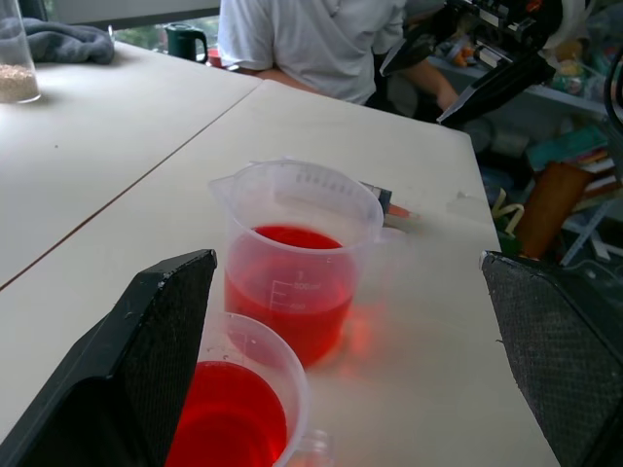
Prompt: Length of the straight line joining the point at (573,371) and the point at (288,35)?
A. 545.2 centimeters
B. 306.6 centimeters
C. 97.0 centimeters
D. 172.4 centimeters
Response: C

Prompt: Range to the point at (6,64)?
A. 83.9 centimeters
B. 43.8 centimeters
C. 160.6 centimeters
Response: B

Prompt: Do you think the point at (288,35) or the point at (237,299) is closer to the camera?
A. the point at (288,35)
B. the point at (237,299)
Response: B

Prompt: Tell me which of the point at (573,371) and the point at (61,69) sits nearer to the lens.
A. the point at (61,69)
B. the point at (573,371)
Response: B

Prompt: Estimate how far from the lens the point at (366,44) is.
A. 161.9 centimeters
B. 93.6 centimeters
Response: B

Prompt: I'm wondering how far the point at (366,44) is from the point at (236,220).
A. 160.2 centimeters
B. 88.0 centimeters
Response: B

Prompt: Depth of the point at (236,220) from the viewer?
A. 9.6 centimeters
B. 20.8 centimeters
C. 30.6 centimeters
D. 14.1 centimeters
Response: B

